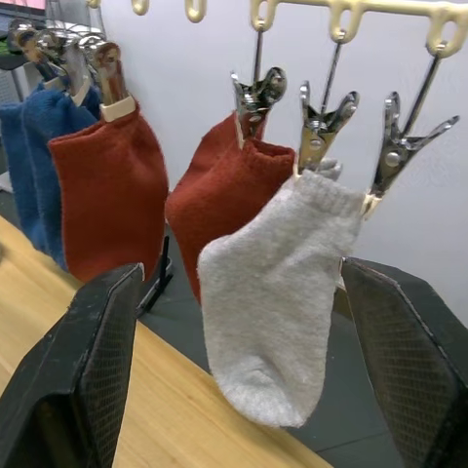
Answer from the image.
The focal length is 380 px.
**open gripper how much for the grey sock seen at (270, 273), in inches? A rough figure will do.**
about 3 inches

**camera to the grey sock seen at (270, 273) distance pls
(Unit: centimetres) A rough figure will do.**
about 20 centimetres

